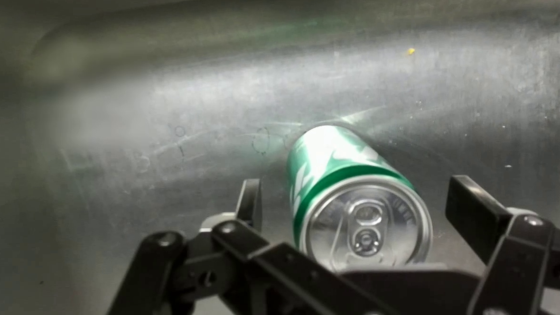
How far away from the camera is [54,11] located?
17.7 centimetres

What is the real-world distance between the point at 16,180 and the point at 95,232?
0.063 m

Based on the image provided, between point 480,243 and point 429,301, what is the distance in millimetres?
62

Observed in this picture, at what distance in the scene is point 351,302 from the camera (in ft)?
0.245

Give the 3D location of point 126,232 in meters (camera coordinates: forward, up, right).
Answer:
(0.242, -0.052, -0.106)

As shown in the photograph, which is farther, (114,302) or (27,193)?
(27,193)

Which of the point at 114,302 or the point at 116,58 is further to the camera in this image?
the point at 116,58

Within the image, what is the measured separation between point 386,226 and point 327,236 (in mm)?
25

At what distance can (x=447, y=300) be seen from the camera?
0.085 metres

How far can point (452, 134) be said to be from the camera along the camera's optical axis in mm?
228

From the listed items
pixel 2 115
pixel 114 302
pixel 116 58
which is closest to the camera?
pixel 114 302

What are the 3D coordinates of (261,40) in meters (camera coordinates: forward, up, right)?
(0.214, 0.072, -0.011)

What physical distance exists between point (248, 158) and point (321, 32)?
3.64 inches

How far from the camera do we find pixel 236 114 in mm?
225

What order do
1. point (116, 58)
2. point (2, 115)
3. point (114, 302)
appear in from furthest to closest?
point (116, 58)
point (2, 115)
point (114, 302)

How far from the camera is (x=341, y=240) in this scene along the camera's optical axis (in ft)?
0.473

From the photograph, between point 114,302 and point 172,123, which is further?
point 172,123

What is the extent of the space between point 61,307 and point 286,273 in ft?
0.660

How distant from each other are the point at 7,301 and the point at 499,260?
0.217m

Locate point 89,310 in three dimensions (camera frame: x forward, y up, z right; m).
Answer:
(0.247, -0.107, -0.133)

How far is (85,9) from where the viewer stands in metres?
0.185

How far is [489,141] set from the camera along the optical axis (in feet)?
0.752

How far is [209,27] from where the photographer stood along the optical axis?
20.9cm
